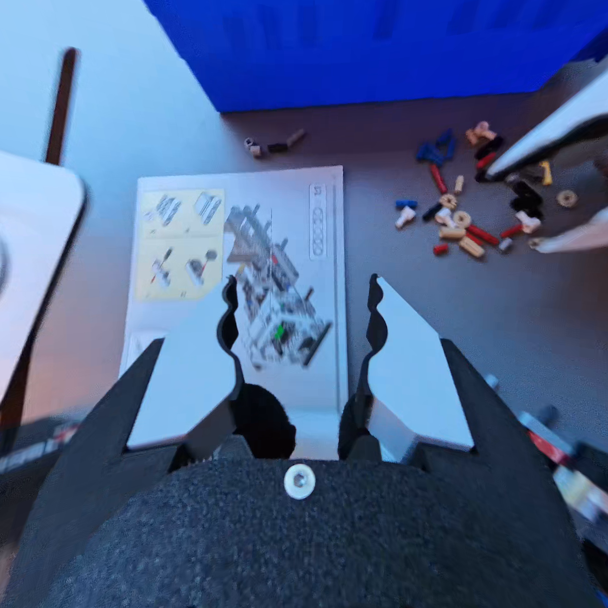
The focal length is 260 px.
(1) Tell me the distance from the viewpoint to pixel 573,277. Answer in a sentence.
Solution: From the viewpoint of this photo, pixel 573,277 is 18.6 cm away.
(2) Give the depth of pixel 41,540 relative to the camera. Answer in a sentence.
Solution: The scene depth at pixel 41,540 is 4.5 cm.
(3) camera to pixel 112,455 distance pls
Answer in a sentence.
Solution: The estimated depth of pixel 112,455 from the camera is 5.7 cm.
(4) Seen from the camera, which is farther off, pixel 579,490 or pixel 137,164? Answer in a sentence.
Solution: Of the pair pixel 579,490 and pixel 137,164, the one farther out is pixel 137,164.
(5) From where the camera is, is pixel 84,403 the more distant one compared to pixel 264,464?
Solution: Yes.
